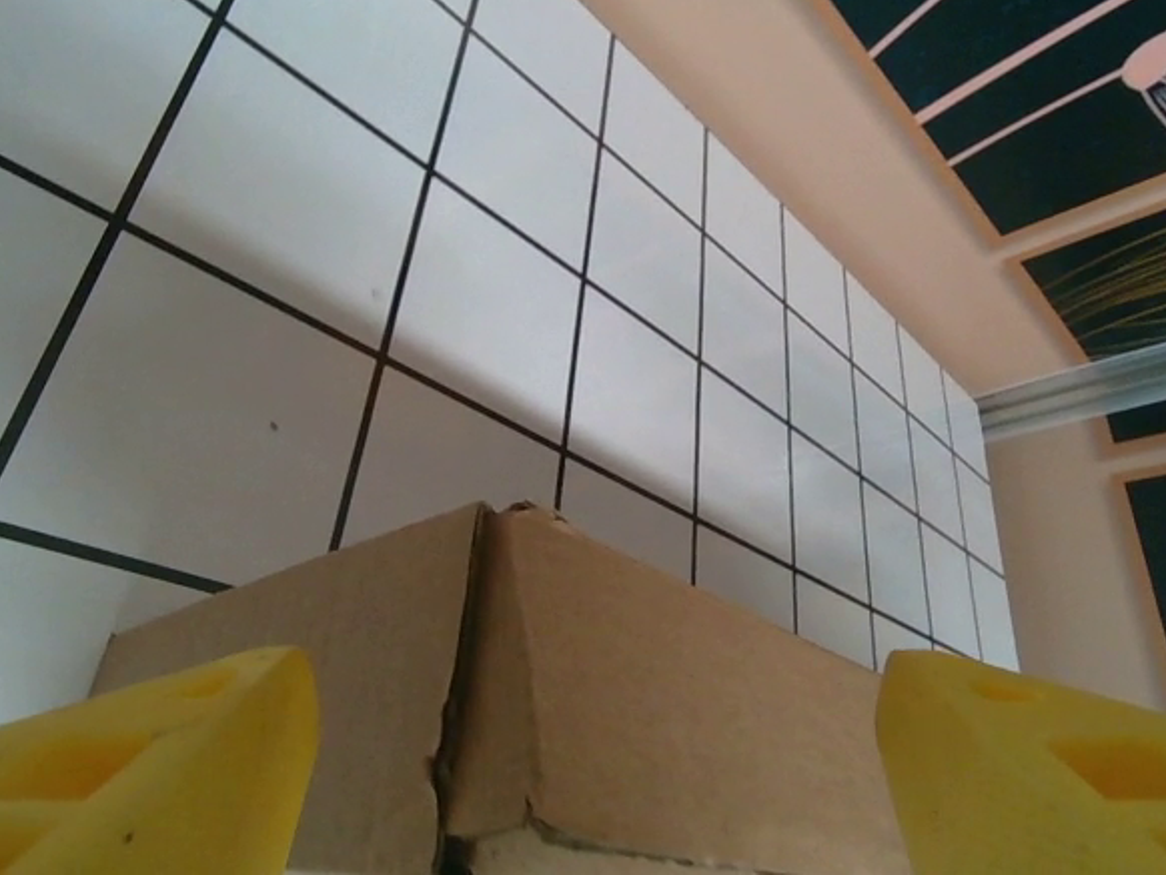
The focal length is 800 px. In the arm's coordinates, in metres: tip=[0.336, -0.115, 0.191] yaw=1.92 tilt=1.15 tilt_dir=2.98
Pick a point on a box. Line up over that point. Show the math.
Box: at (541, 705)
Where the gripper would land: (487, 698)
Offset right in the picture ≈ 0.004 m
Offset up in the picture ≈ -0.001 m
Picture right, in the arm's axes = (cos(yaw), sin(yaw)) = (cos(1.92), sin(1.92)) = (-0.342, 0.940)
Picture up, in the arm's axes = (-sin(yaw), cos(yaw)) = (-0.940, -0.342)
Move = offset right × picture right + offset up × picture up = 0.004 × (-0.342, 0.940) + (-0.001) × (-0.940, -0.342) = (0.000, 0.004) m
New position = tip + move = (0.336, -0.115) + (0.000, 0.004) = (0.336, -0.111) m
Distance to move = √(0.000² + 0.004²) = 0.004 m
Lined up before the move (within 0.02 m)? 0.004 < 0.02, so yes
